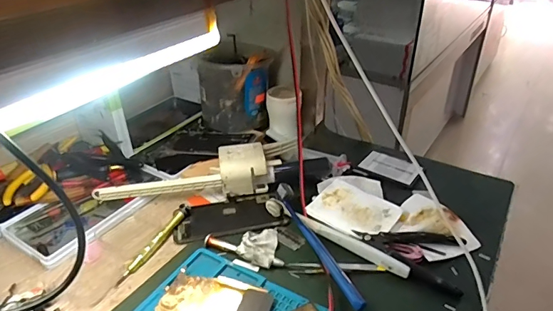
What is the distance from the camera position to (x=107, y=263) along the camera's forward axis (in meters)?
0.459

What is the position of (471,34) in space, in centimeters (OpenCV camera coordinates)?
(98.1, -60.8, 209.5)

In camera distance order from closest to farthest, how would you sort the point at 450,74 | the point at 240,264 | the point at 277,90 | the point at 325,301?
the point at 325,301 → the point at 240,264 → the point at 277,90 → the point at 450,74

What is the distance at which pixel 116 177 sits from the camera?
0.578 metres

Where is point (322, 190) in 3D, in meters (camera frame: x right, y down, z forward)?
(0.061, 0.046, 0.551)

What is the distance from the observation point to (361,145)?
0.660m

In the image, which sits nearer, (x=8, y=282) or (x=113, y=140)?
(x=8, y=282)

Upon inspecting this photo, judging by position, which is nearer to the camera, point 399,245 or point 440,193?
point 399,245

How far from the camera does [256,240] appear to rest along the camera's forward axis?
470 mm

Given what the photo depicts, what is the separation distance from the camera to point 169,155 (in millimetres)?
625

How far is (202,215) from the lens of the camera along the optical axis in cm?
52.2

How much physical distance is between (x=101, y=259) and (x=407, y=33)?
1.032 m

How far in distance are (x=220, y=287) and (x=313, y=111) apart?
13.40 inches

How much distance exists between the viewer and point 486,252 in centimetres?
45.9

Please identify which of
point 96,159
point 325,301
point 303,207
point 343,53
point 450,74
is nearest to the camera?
point 325,301

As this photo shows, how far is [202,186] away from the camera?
544mm

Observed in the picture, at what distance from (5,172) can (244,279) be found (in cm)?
37.1

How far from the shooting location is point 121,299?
42.1cm

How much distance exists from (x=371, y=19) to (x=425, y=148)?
1412mm

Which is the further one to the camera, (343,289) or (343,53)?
(343,53)

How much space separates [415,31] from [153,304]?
1035mm

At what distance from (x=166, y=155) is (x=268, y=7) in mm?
290

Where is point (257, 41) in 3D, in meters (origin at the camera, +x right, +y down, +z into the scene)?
(-0.032, -0.191, 0.697)
